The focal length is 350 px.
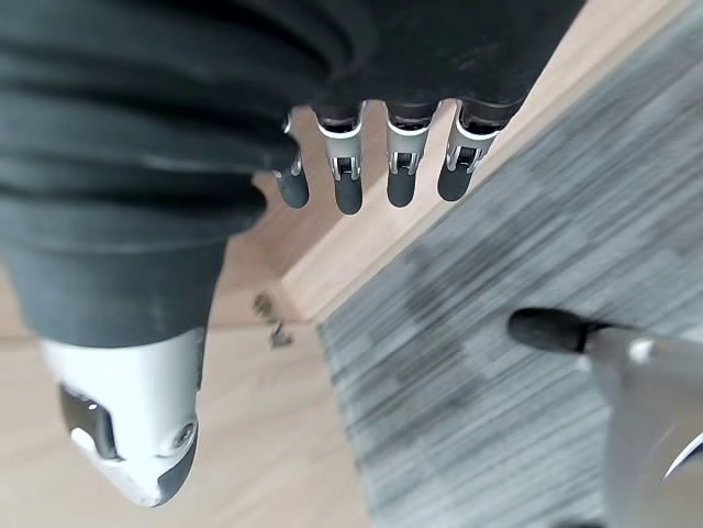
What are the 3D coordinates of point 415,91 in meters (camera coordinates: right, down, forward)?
(0.017, -0.040, 0.074)

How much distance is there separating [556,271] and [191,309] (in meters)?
0.598

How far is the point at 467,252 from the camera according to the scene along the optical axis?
594mm

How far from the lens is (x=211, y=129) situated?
0.050 metres

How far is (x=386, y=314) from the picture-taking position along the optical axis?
65.3 cm

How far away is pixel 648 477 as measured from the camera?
210 mm

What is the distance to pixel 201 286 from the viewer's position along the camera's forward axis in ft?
0.225

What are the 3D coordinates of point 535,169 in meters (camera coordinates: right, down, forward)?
(0.321, -0.178, 0.550)

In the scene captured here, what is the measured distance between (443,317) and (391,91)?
0.575 metres

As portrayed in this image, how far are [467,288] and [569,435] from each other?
264mm

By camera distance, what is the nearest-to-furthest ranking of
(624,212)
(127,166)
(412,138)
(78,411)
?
1. (127,166)
2. (78,411)
3. (412,138)
4. (624,212)

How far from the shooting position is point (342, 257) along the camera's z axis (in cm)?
62.4

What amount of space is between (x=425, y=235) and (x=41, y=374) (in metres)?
0.552

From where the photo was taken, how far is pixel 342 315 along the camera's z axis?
69.0cm

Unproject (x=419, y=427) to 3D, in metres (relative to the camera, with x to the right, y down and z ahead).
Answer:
(0.153, 0.262, 0.623)

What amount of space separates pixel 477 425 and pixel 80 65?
0.661m

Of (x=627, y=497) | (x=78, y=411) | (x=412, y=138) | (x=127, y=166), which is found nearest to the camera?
(x=127, y=166)

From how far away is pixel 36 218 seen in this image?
0.142ft

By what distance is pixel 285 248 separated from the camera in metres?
0.669

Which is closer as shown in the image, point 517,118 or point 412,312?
point 517,118

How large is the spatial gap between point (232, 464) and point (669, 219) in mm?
662

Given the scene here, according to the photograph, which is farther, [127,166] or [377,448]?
[377,448]

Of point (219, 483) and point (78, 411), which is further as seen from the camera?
point (219, 483)
